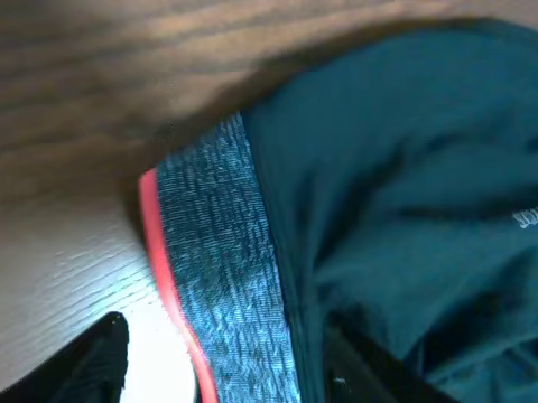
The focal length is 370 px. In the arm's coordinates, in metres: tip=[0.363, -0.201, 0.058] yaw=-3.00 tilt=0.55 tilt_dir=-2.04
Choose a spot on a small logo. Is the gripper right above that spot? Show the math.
Small logo: pixel (530, 217)
Going straight down, the gripper lands at: (178, 291)
Error right in the image ≈ 0.184 m
Error up in the image ≈ 0.025 m
Image right, in the arm's axes = (cos(yaw), sin(yaw)) = (cos(-3.00), sin(-3.00)) = (-0.990, -0.141)
Image up, in the arm's axes = (-sin(yaw), cos(yaw)) = (0.141, -0.990)
Move = error right × image right + error up × image up = 0.184 × (-0.990, -0.141) + 0.025 × (0.141, -0.990) = (-0.179, -0.051) m
New position = tip + move = (0.363, -0.201) + (-0.179, -0.051) = (0.184, -0.252) m
Distance to move = √((-0.179)² + (-0.051)²) = 0.186 m
Lined up (within 0.02 m)? 0.186 ≥ 0.02, so no
